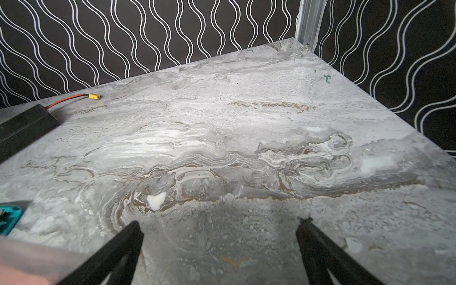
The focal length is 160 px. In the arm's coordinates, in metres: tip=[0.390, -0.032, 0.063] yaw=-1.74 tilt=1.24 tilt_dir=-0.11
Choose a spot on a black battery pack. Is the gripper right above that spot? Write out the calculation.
Black battery pack: pixel (34, 128)
Where the gripper would land: (231, 251)
Offset right in the picture ≈ -0.327 m
Offset up in the picture ≈ 0.166 m
Picture right, in the arm's axes = (cos(yaw), sin(yaw)) = (cos(-1.74), sin(-1.74)) = (-0.168, -0.986)
Picture up, in the arm's axes = (-sin(yaw), cos(yaw)) = (0.986, -0.168)
Move = offset right × picture right + offset up × picture up = -0.327 × (-0.168, -0.986) + 0.166 × (0.986, -0.168) = (0.219, 0.295) m
Goal = tip + move = (0.390, -0.032) + (0.219, 0.295) = (0.609, 0.263) m
Distance to move = √(0.219² + 0.295²) = 0.367 m
Lined up (within 0.02 m)? 0.367 ≥ 0.02, so no
